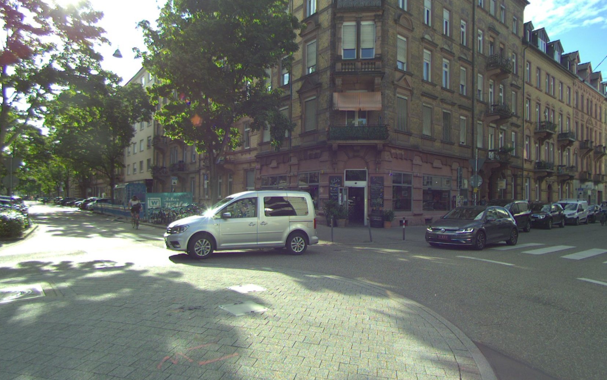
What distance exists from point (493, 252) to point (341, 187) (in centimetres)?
1033

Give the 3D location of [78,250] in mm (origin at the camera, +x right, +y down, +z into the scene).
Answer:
(-6232, 1613, 9696)

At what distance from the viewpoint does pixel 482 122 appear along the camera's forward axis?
92.7ft

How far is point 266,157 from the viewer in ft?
84.0

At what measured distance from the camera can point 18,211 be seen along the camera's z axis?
16.6 metres

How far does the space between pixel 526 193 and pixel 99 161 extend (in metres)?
44.5

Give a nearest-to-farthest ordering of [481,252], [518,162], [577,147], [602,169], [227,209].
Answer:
[227,209], [481,252], [518,162], [577,147], [602,169]

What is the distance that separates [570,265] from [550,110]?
122 ft

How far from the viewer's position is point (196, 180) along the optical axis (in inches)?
1382

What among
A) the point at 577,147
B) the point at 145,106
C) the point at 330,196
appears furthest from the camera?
the point at 577,147

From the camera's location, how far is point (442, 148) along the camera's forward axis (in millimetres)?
24486

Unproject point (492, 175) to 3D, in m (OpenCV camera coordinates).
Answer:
(15.14, -1.14, 29.60)

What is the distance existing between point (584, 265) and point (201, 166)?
1198 inches

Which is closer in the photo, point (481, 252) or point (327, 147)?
point (481, 252)

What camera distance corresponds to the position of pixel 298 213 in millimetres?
10283

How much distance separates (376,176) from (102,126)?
29.9 meters

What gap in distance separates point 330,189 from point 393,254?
10.8m

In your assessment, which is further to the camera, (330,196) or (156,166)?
(156,166)

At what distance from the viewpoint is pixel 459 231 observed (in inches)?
467

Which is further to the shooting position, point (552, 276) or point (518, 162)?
point (518, 162)

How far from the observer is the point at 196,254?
30.3ft

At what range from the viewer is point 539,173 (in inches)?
1428

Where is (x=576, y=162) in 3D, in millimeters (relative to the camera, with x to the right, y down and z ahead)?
(33433, -3231, 45492)
